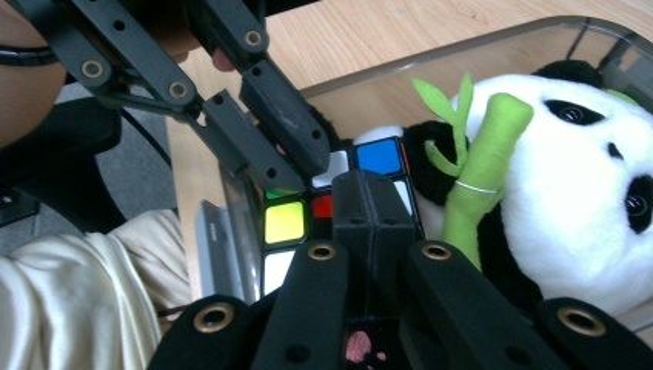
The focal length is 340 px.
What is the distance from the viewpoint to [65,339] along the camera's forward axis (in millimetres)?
249

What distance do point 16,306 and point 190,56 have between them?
0.33 meters

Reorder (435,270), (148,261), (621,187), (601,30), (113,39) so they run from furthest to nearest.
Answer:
(148,261), (601,30), (621,187), (113,39), (435,270)

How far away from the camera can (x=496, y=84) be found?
0.19 meters

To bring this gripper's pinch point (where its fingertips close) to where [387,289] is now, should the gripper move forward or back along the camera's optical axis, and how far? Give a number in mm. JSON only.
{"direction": "back", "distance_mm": 29}

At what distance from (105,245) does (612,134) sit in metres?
0.41

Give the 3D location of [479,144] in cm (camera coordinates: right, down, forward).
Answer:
(6.7, -1.8, 14.4)

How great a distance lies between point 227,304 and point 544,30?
0.23 m

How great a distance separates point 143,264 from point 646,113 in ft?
1.30

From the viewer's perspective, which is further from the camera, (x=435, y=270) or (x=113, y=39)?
(x=113, y=39)

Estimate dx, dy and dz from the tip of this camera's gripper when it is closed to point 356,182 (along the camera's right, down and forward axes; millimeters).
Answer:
(0, -9, -14)

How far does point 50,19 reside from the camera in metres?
0.10

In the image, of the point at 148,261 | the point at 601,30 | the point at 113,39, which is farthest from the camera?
the point at 148,261

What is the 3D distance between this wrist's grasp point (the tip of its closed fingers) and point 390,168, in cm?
2.2

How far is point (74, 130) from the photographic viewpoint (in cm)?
39.3

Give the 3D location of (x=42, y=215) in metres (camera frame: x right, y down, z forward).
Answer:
(-0.948, 0.098, 1.112)

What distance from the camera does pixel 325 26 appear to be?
0.45 metres

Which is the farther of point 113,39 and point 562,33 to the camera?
point 562,33

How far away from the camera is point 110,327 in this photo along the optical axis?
0.27 metres

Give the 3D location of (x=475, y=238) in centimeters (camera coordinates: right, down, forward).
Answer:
(6.8, 2.4, 15.1)

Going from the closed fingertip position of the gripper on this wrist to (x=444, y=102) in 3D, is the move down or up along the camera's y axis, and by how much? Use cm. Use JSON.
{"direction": "up", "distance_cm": 4.8}

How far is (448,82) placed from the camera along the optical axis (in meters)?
0.20

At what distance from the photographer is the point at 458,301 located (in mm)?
58

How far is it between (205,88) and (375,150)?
0.34 meters

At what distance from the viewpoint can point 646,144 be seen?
0.15 metres

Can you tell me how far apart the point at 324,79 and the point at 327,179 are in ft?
0.96
